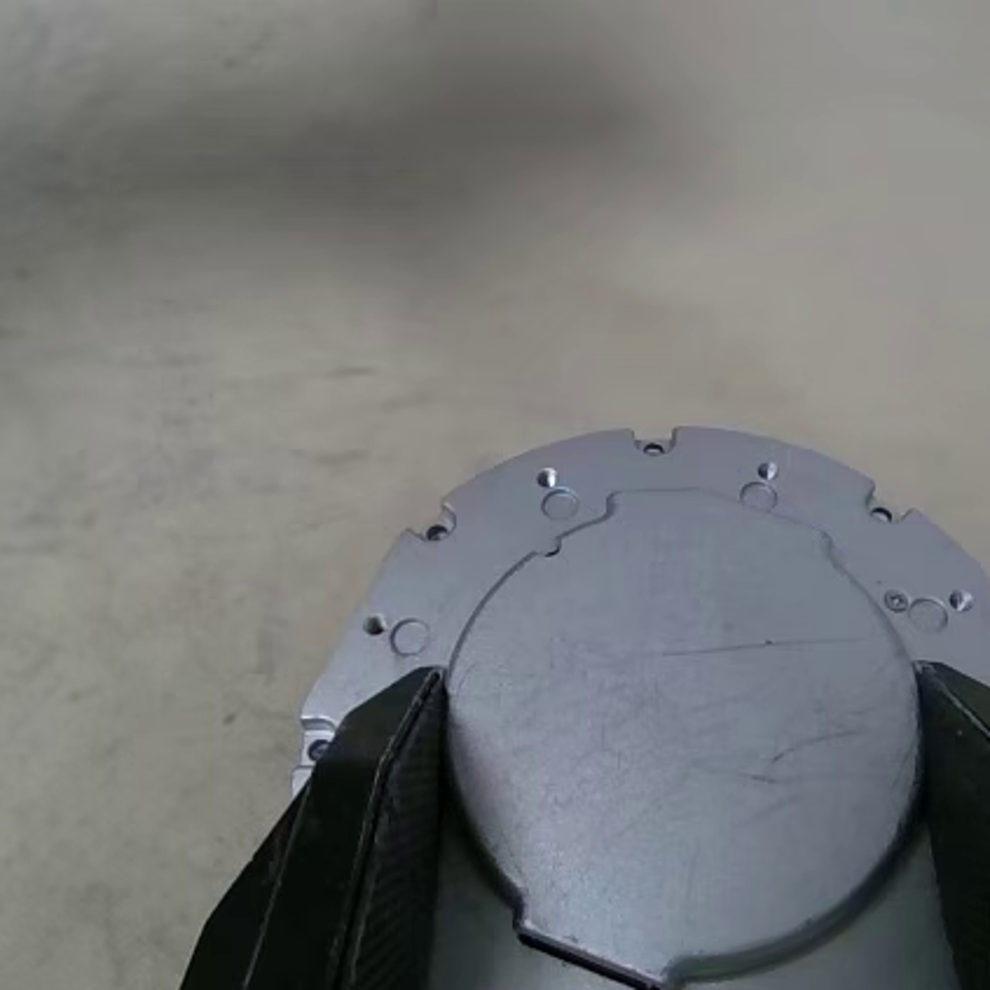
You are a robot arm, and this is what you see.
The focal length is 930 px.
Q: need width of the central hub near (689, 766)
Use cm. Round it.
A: The breadth of the central hub near (689, 766) is about 5 cm.
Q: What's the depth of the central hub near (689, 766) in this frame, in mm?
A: Looking through the camera, the central hub near (689, 766) is about 96 mm away.
